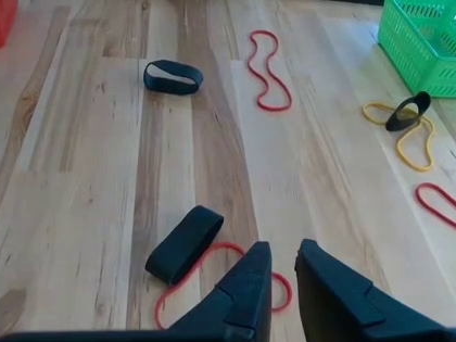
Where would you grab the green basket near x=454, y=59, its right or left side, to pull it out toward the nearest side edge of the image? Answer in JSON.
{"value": "right"}
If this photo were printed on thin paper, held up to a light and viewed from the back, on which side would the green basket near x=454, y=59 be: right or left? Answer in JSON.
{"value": "left"}
